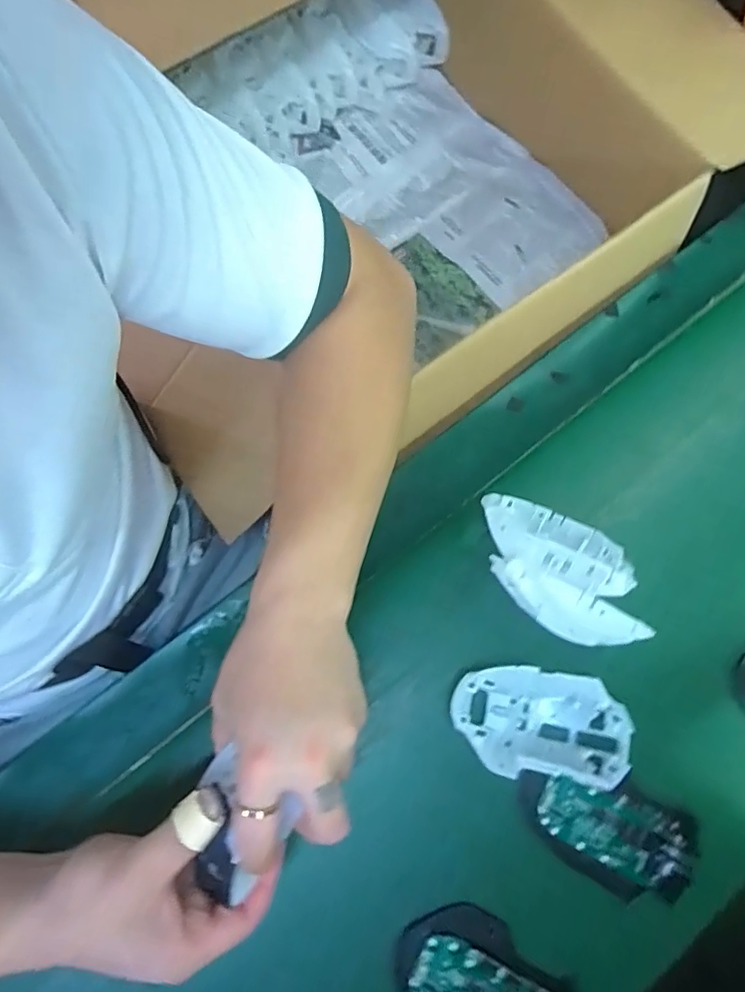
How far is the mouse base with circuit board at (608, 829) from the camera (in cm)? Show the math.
Edge pixels: (518, 786), (694, 874)
Physical size ≈ 13.3 cm
Size in pixels = √((694 − 518)² + (874 − 786)²) = 197 px
Focal length ≈ 540 px
Depth = focal length × physical size / size in pixels = 540 × 13.3 / 197 = 36.5 cm
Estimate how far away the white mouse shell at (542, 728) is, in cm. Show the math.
Edge pixels: (449, 714), (633, 735)
Physical size ≈ 12.7 cm
Size in pixels = √((633 − 449)² + (735 − 714)²) = 185 px
Depth = focal length × physical size / size in pixels = 540 × 12.7 / 185 = 37.1 cm
